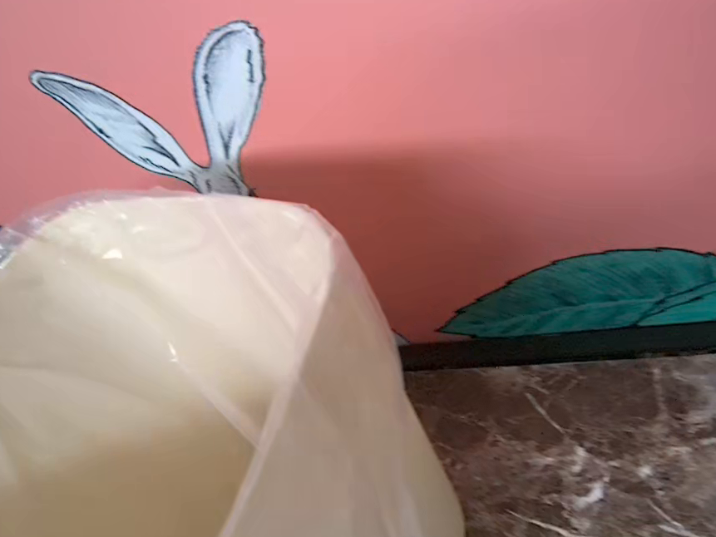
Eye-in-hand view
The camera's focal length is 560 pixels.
> What depth would a depth sensor at the camera report for the spot at 106,143?
Options: 43 centimetres | 26 centimetres | 111 centimetres | 69 centimetres
43 centimetres
> Report the depth value at the spot at 156,184.
Options: 45 centimetres | 80 centimetres
45 centimetres
> Please report the distance between the lens and the spot at 305,69.
Options: 60 centimetres | 35 centimetres
35 centimetres
> Tell me the distance from the camera to the spot at 191,29.
Options: 71 centimetres | 35 centimetres
35 centimetres
